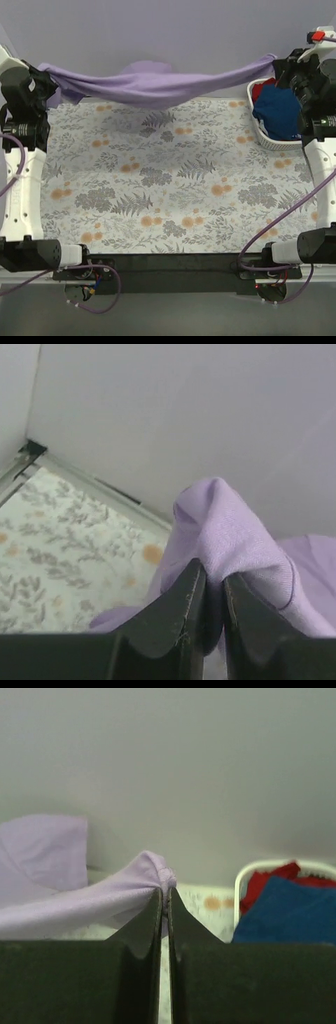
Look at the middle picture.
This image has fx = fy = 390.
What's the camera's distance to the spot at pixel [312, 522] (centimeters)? 61.5 cm.
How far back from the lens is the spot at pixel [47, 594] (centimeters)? 57.1 cm.
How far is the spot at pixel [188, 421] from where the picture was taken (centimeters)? 57.7 cm.
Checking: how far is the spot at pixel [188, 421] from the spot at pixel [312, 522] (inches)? 10.2 in.
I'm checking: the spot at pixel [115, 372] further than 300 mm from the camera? Yes.
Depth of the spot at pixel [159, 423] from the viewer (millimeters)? 598 mm.
